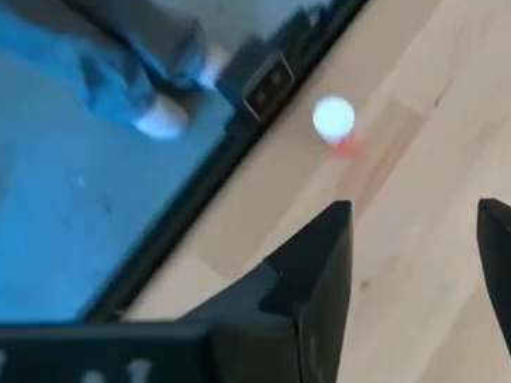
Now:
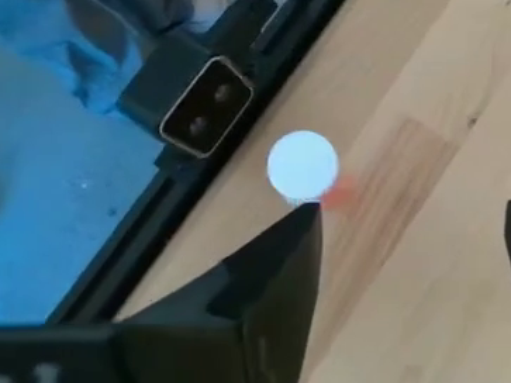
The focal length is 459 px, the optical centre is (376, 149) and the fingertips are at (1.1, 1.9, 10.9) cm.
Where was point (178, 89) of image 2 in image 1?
[254, 73]
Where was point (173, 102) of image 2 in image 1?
[248, 79]
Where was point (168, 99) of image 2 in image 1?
[248, 79]
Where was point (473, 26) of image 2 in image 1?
[441, 39]
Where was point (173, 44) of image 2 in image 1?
[252, 42]
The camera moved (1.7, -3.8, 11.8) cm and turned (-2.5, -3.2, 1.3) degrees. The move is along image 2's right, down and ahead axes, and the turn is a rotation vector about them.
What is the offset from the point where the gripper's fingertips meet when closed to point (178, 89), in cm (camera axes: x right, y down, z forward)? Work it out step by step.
Match in image 1: (254, 73)
Lens distortion: small
With the camera's turn undone = (254, 73) rotated by (2.5, 3.2, -1.3) degrees = (278, 56)
Parallax in x = 278 - 178 = 100 px
Pixels from centre = 278 - 376 = -98 px
Depth = (focal length * move right - pixels from centre * move ahead) / parallax = (459 * 1.7 - (-98) * 11.8) / 100 = (780.3 - (-1156.4)) / 100 = 1936.7 / 100 = 19.4 cm
Right of the camera = (x - centre x) * depth / focal length = (178 - 376) * 19.4 / 459 = -8.4 cm
Down from the camera = (y - centre y) * depth / focal length = (89 - 149) * 19.4 / 459 = -2.5 cm
Offset = (right, down, depth) - fingertips = (-8.4, -2.5, 19.4) - (1.1, 1.9, 10.9) = (-9.5, -4.4, 8.5) cm
If I closed now, would that point be between the fingertips? no
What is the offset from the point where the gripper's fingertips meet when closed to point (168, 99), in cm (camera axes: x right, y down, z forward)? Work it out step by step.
Match in image 1: (248, 79)
Lens distortion: small
With the camera's turn undone = (248, 79) rotated by (2.5, 3.2, -1.3) degrees = (273, 62)
Parallax in x = 273 - 168 = 105 px
Pixels from centre = 273 - 376 = -103 px
Depth = (focal length * move right - pixels from centre * move ahead) / parallax = (459 * 1.7 - (-103) * 11.8) / 105 = (780.3 - (-1215.4)) / 105 = 1995.7 / 105 = 19.0 cm
Right of the camera = (x - centre x) * depth / focal length = (168 - 376) * 19.0 / 459 = -8.6 cm
Down from the camera = (y - centre y) * depth / focal length = (99 - 149) * 19.0 / 459 = -2.1 cm
Offset = (right, down, depth) - fingertips = (-8.6, -2.1, 19.0) - (1.1, 1.9, 10.9) = (-9.7, -4.0, 8.1) cm
If I closed now, would that point be between the fingertips? no
